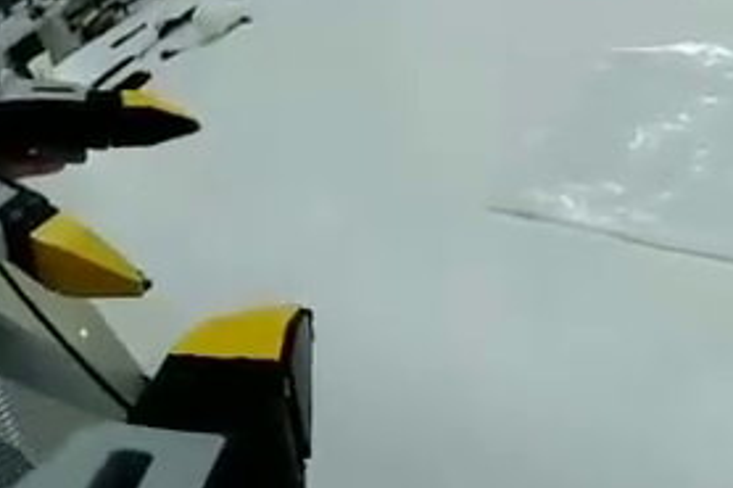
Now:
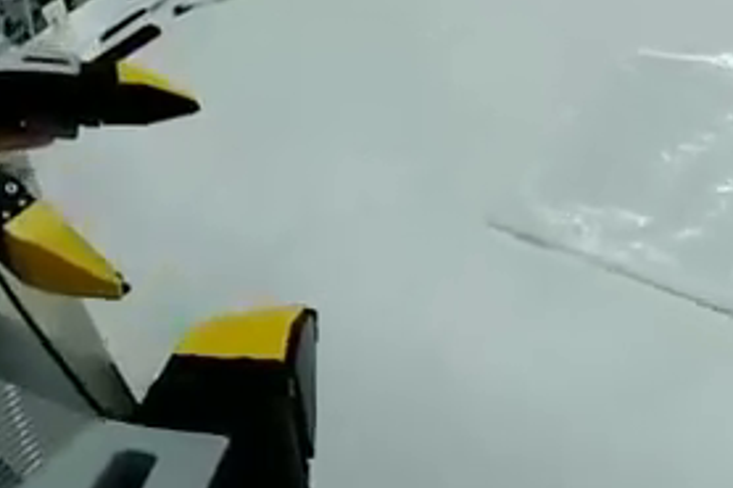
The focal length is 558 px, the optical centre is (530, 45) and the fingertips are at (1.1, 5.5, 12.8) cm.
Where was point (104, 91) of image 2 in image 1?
[111, 114]
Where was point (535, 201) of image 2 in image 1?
[523, 185]
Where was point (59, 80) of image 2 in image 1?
[68, 107]
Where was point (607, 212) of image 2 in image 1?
[592, 186]
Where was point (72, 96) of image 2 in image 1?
[81, 121]
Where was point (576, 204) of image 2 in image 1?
[562, 183]
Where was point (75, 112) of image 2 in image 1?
[82, 139]
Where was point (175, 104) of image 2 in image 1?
[178, 124]
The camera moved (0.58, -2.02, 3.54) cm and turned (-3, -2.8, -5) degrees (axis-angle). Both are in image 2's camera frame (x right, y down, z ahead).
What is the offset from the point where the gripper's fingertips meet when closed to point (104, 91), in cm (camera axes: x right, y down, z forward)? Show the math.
In image 1: (111, 114)
Lens distortion: too large to triangulate
Estimated depth: about 21.9 cm
Right of the camera: about -21.4 cm
Down from the camera: about 2.3 cm
From the fingertips = (right, down, depth) - fingertips = (-21.4, 2.3, 21.9) - (1.1, 5.5, 12.8) = (-22.5, -3.2, 9.1) cm
Between the fingers? no
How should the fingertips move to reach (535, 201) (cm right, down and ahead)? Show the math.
In image 1: (523, 185)
Lens distortion: small
With the camera's turn undone = (523, 185) rotated by (3, 2.8, 5) degrees = (539, 154)
Disparity in y = 154 - 201 = -47 px
Pixels from centre = 154 - 45 = 109 px
Depth = (focal length * move down - pixels from centre * move ahead) / disparity = (558 * (-2.02) - 109 * 3.54) / (-47) = (-1127.16 - 385.86) / (-47) = -1513.02 / (-47) = 32.2 cm
Right of the camera: about 0.3 cm
Down from the camera: about 9.3 cm
From the fingertips = (right, down, depth) - fingertips = (0.3, 9.3, 32.2) - (1.1, 5.5, 12.8) = (-0.8, 3.8, 19.4) cm
Between the fingers? no
